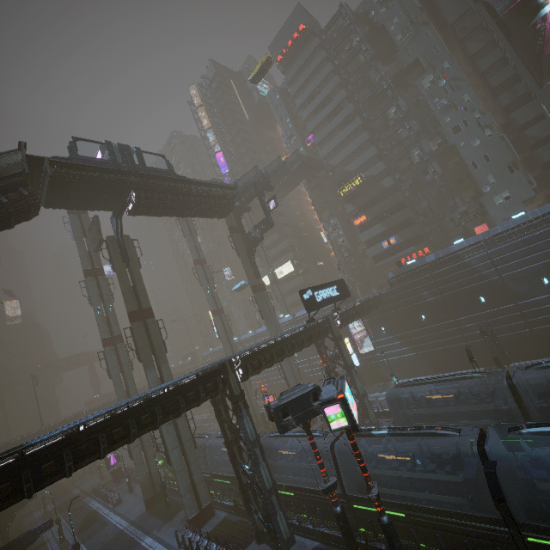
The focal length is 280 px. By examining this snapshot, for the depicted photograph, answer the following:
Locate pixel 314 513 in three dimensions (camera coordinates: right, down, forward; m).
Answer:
(2.72, 16.23, 18.72)

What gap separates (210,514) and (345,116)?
57.2 m

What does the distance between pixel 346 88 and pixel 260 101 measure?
91.0ft

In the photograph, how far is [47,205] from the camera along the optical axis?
23078mm

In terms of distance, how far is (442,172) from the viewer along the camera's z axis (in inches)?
1668

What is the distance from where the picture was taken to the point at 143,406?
14.3 meters

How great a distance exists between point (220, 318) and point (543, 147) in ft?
166

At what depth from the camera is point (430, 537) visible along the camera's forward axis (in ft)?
44.7

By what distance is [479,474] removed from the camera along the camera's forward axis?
12539 mm

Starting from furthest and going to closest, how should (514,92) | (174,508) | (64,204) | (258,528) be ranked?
(514,92) → (174,508) → (64,204) → (258,528)

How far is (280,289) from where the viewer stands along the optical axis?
5641 centimetres

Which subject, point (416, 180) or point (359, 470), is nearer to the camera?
point (359, 470)

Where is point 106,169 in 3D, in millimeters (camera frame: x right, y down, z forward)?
(-14018, -8739, 22828)

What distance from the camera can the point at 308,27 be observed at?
51.0m

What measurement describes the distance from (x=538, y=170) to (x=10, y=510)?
85.0 meters

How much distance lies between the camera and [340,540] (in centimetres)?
1551

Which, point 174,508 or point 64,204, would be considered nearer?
point 64,204

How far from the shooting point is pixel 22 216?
20125 mm

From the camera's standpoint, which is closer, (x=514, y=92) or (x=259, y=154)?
(x=514, y=92)

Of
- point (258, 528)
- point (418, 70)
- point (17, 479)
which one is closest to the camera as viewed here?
point (17, 479)

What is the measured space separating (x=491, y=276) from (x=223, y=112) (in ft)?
231

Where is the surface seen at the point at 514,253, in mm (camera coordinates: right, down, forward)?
(24695, -2172, 28375)

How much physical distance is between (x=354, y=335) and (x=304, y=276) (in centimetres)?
2264
